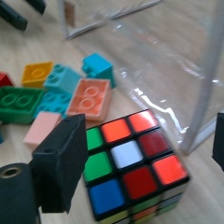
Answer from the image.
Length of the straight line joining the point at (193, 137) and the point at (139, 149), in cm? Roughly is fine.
6

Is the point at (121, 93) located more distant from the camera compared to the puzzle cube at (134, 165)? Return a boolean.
true

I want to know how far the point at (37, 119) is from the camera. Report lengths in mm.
178

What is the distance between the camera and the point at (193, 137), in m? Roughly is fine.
0.16

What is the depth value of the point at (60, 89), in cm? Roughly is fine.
21

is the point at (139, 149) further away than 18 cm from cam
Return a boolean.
false

